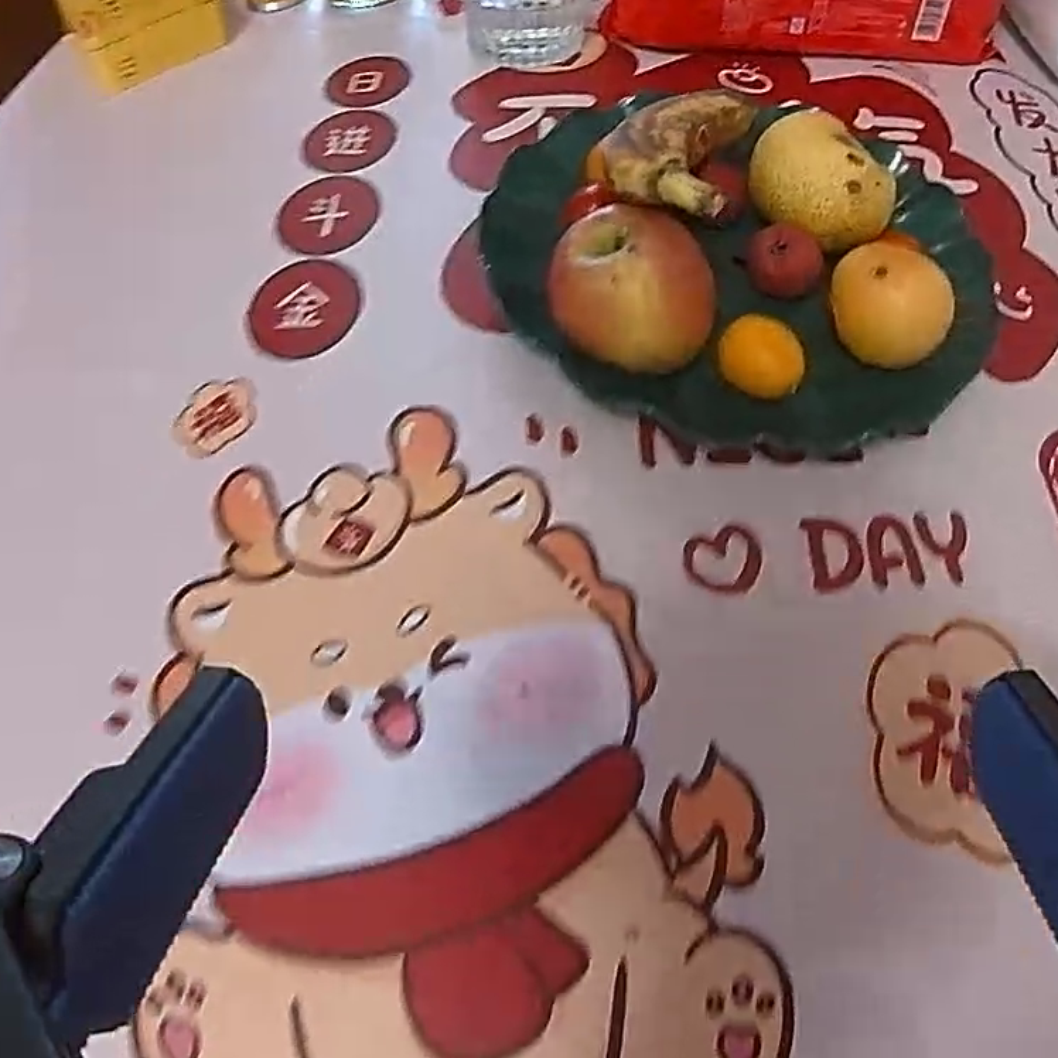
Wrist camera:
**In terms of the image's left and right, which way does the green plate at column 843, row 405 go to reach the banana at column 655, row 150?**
left

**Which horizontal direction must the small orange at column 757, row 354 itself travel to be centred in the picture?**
left

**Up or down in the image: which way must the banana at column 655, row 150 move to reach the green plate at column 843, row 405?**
down

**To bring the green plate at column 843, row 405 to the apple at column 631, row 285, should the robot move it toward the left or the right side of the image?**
left

